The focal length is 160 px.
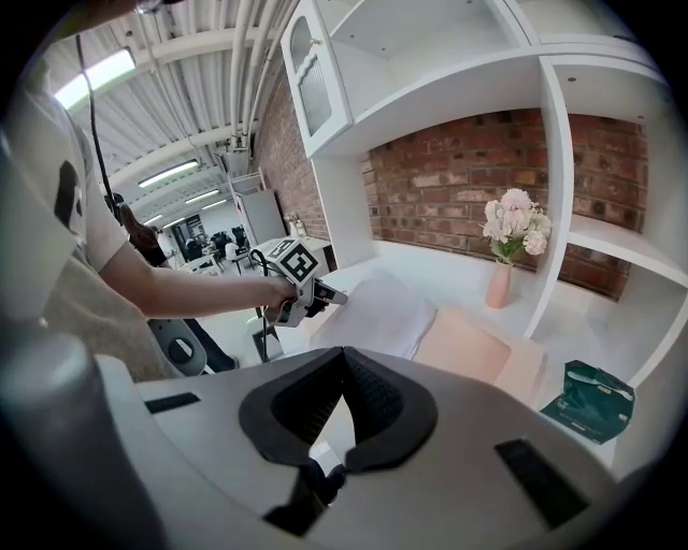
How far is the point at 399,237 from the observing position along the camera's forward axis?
0.777 meters

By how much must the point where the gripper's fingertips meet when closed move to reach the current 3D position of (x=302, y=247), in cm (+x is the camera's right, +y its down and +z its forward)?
(-6.8, -9.4, 17.8)

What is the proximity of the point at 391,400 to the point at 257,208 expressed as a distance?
2706 millimetres

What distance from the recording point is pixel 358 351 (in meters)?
0.098

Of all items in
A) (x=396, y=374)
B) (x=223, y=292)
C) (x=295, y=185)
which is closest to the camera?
(x=396, y=374)

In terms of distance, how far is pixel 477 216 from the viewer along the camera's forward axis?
439mm

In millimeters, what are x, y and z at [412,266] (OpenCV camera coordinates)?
(283, -15, 650)

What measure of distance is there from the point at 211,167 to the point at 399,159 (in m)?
4.565

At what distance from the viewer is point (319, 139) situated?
1.471 ft

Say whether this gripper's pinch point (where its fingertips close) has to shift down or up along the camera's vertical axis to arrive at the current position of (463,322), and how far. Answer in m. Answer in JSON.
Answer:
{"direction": "down", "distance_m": 0.065}

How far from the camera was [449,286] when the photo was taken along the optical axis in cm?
48.0

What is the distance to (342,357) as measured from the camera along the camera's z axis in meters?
0.098

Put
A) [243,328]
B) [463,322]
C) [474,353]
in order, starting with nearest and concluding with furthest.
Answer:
[474,353], [463,322], [243,328]

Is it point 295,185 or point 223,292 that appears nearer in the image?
point 223,292

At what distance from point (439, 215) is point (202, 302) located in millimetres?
729

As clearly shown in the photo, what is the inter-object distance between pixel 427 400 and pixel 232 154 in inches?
160.80

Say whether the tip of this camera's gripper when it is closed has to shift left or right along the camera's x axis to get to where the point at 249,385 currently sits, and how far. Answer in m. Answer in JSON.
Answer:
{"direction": "left", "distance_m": 0.034}

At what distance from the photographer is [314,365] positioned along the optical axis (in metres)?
0.081

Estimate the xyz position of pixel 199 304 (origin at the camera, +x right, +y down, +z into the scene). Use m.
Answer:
(-0.214, 0.050, 0.190)

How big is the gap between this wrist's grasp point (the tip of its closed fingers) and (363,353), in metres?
0.022

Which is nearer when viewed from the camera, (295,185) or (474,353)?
(474,353)

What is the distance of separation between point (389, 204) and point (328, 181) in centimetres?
31.1

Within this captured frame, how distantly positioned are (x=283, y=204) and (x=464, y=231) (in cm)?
233.2

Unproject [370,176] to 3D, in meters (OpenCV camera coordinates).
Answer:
(0.131, -0.481, 0.758)

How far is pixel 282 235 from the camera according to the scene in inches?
97.87

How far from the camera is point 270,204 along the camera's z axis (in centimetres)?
228.3

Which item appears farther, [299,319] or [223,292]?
[299,319]
